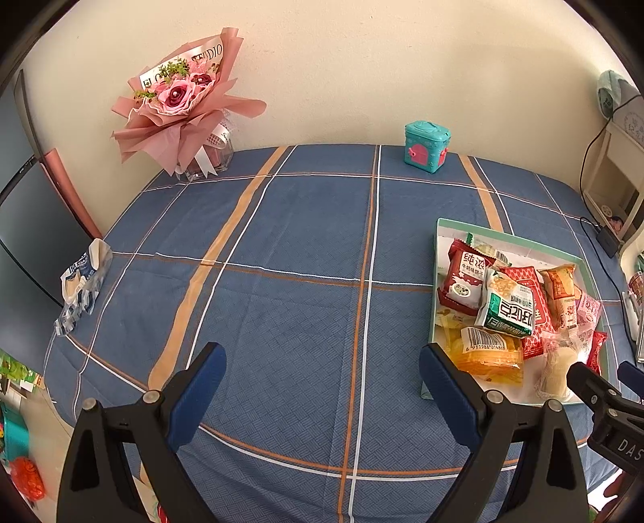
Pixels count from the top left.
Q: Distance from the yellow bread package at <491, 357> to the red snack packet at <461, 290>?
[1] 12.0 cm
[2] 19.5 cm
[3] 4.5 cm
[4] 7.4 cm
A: 4
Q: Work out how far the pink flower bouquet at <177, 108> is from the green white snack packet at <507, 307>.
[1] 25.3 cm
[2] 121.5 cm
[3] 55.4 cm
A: 3
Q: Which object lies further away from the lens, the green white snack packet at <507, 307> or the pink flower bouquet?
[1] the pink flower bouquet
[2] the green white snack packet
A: 1
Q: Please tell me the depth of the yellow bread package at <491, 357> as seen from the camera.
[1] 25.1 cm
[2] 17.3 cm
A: 2
